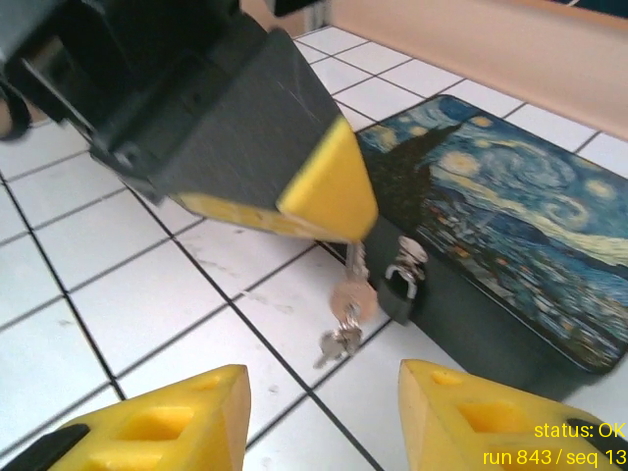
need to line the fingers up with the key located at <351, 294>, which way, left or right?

right

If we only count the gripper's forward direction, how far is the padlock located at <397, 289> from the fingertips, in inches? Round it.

7 in

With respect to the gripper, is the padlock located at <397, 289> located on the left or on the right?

right

